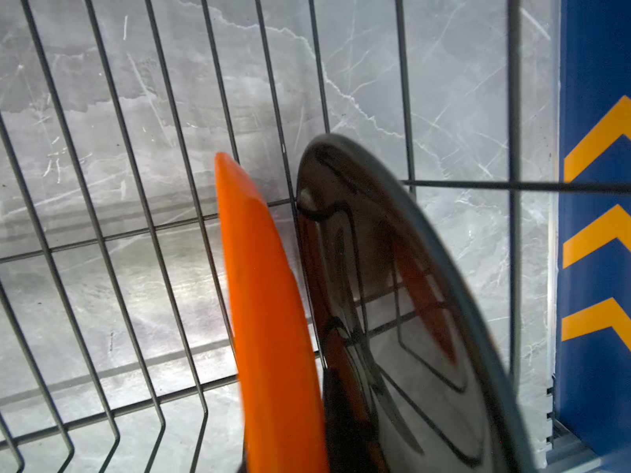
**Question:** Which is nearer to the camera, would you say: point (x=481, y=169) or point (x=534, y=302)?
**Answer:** Point (x=481, y=169), by the look of it.

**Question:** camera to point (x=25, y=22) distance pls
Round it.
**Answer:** It's 5 in away.

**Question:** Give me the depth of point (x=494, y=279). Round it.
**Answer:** 9 in.

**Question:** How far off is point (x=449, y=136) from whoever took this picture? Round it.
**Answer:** Looks like 7 in.

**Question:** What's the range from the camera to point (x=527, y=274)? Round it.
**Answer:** I'd say 9 in.

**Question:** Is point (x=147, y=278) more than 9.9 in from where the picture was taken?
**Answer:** No

